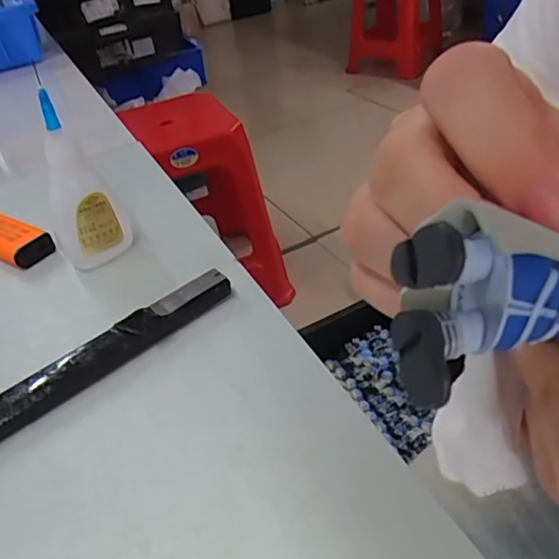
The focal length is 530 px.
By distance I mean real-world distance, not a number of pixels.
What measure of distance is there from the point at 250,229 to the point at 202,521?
1145 millimetres

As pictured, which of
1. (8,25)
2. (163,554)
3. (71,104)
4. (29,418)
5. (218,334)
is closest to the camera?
(163,554)

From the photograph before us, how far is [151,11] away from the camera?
1.435 meters

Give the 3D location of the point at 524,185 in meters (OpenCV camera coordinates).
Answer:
(0.050, -0.019, 0.109)

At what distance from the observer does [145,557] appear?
0.512 ft

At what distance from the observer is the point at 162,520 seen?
0.538ft

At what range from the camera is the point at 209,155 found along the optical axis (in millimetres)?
1110

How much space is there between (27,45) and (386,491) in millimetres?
595

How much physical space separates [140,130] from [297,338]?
1.040 metres

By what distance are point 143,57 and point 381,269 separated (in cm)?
152.3

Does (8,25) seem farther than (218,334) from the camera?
Yes

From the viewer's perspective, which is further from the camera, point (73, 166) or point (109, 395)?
point (73, 166)

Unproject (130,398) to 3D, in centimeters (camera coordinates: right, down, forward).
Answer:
(-5.6, 4.5, 20.3)

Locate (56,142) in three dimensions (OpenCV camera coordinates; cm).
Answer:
(-10.0, -6.1, 23.8)

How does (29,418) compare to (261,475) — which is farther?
(29,418)

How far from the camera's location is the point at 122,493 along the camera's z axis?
0.174 m

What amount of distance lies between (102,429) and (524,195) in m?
0.159

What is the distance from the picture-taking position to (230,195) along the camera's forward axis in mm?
1205

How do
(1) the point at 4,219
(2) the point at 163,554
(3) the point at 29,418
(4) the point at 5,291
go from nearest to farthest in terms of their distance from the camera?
(2) the point at 163,554, (3) the point at 29,418, (4) the point at 5,291, (1) the point at 4,219

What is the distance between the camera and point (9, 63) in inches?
22.44

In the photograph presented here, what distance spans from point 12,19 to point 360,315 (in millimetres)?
814

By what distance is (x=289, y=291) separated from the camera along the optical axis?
4.377 ft

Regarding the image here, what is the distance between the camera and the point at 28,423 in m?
0.196
